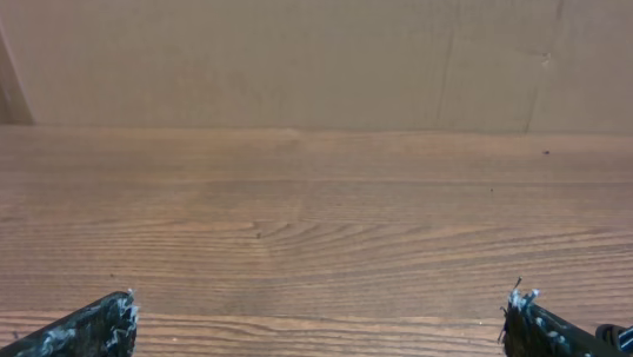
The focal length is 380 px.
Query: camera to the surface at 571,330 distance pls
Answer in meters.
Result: 0.073 meters
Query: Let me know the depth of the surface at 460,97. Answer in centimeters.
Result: 59.0 centimeters
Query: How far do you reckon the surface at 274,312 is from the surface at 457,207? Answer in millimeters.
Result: 239 millimeters
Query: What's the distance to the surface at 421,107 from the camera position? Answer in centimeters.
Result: 60.1 centimeters
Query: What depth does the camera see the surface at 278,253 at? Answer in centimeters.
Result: 36.3 centimeters
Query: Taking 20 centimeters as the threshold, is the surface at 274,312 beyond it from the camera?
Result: yes
